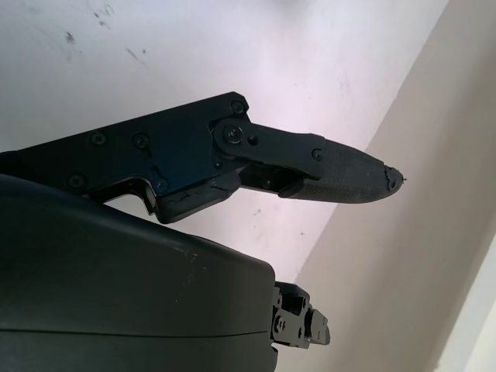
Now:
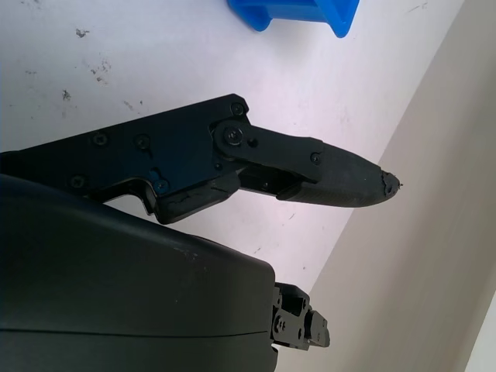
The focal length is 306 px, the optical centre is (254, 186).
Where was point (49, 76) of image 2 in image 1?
[53, 16]
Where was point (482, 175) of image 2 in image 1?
[475, 146]
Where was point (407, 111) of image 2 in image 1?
[404, 82]
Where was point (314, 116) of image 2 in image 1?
[312, 80]
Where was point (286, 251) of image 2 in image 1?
[283, 215]
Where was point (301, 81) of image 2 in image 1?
[301, 42]
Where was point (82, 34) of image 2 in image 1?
out of view
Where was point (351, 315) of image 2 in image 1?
[344, 280]
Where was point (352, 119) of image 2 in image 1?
[349, 86]
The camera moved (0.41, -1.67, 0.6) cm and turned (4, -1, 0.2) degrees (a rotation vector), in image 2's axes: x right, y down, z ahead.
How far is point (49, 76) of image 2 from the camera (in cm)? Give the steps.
In image 1: (53, 16)
Lens distortion: small
Without the rotation = (53, 16) rotated by (-4, 1, -0.2) degrees = (67, 45)
Disparity in y = 45 - 76 = -31 px
Pixels from centre = 45 - 186 = -141 px
Depth = (focal length * move down - pixels from centre * move ahead) / disparity = (306 * (-1.67) - (-141) * 0.6) / (-31) = (-511.02 - (-84.6)) / (-31) = -426.42 / (-31) = 13.8 cm
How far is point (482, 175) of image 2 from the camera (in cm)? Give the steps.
In image 1: (475, 146)
Lens distortion: small
Without the rotation = (475, 146) rotated by (-4, 1, -0.2) degrees = (482, 166)
Disparity in y = 166 - 175 = -9 px, too small to triangulate
Depth by eye: about 54.1 cm
